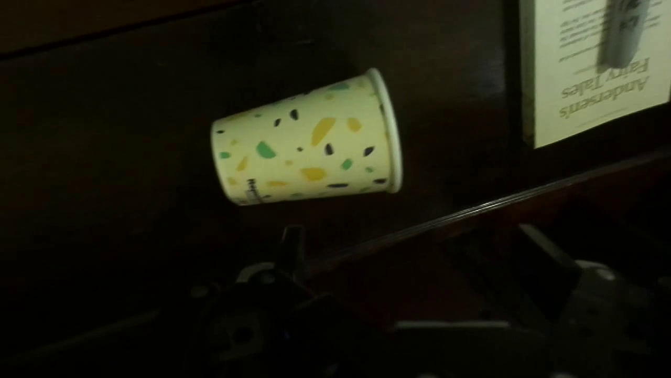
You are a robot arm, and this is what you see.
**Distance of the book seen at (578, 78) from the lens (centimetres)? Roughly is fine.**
31 centimetres

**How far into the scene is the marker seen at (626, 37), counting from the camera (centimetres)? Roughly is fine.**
29 centimetres

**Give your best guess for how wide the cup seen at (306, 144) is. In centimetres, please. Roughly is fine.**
6 centimetres

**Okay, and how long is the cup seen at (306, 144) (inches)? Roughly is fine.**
4 inches

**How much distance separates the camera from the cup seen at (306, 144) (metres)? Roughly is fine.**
0.22 metres

